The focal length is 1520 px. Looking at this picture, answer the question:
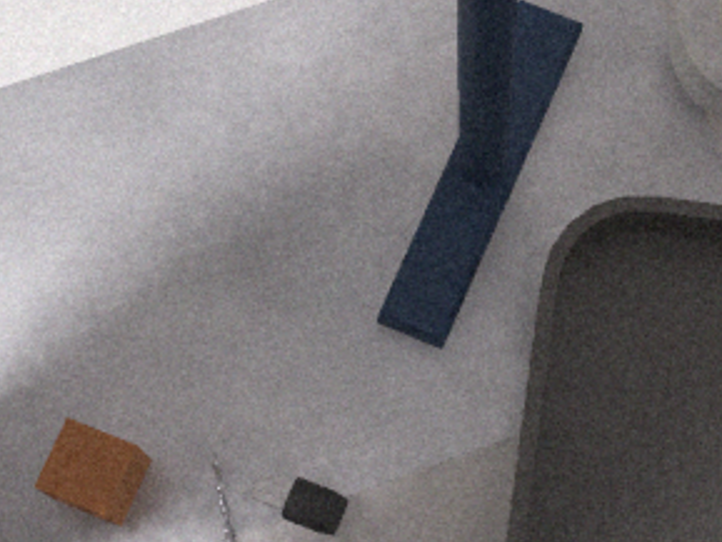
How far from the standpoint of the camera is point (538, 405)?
0.61 meters

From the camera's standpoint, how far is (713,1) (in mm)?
653

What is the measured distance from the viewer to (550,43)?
2.219 feet

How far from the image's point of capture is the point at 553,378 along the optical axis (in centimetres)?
63.9
